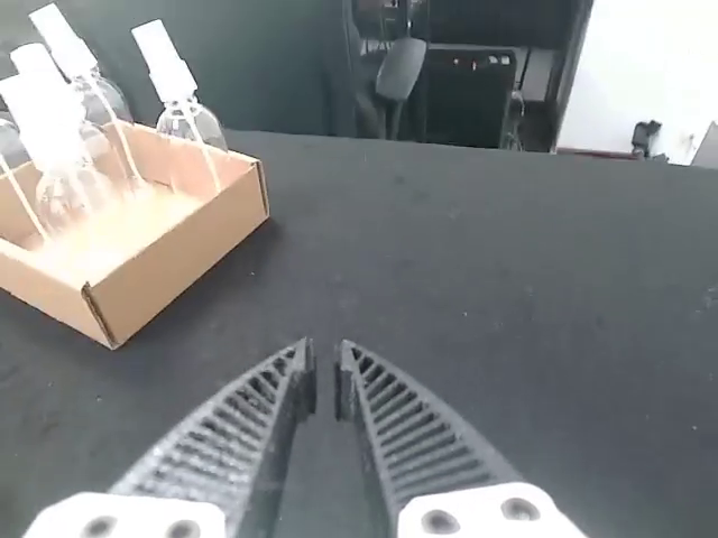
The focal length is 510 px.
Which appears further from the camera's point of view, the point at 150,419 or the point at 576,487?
the point at 150,419

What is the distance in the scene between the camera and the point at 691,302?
1.044 ft

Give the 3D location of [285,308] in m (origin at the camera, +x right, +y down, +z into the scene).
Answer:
(-0.045, 0.031, 0.341)

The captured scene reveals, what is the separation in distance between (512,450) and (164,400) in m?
0.195

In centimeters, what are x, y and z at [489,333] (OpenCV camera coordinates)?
(8.4, 4.3, 31.1)

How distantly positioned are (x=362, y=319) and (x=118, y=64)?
49.8 centimetres

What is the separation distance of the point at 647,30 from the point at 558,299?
1.386 meters

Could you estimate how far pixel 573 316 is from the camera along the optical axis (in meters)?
0.317

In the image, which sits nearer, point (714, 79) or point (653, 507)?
point (653, 507)

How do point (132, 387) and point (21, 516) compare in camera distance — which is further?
point (132, 387)

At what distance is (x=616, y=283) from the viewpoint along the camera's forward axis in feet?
1.099

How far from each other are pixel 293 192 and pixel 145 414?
0.715 ft

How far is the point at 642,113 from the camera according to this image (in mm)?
1487

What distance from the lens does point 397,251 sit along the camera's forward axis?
369 mm

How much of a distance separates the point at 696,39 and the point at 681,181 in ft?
3.797

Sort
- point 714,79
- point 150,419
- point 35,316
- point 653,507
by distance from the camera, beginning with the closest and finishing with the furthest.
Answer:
1. point 653,507
2. point 150,419
3. point 35,316
4. point 714,79

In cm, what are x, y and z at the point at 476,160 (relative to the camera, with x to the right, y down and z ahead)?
(10.9, -9.0, 44.8)

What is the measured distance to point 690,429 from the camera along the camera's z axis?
25.8 centimetres

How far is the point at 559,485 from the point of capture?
0.800ft

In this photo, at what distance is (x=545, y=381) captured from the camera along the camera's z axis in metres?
0.286

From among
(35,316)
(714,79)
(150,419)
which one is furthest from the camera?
(714,79)

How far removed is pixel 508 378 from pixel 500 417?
0.084 feet

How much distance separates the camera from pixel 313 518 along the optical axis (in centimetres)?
24.1
